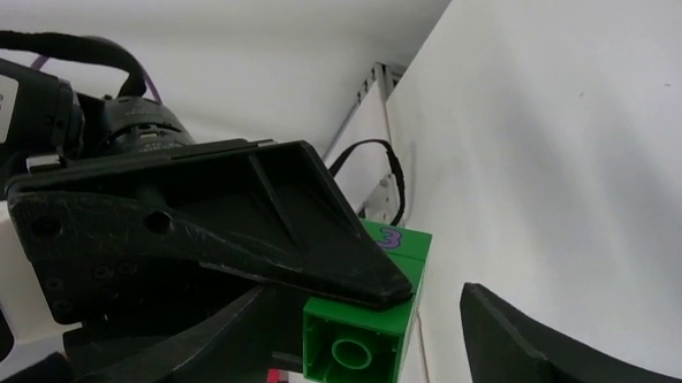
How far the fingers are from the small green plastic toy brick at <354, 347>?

1.8cm

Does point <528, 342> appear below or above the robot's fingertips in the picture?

below

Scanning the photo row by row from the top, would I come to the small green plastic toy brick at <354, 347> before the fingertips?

no

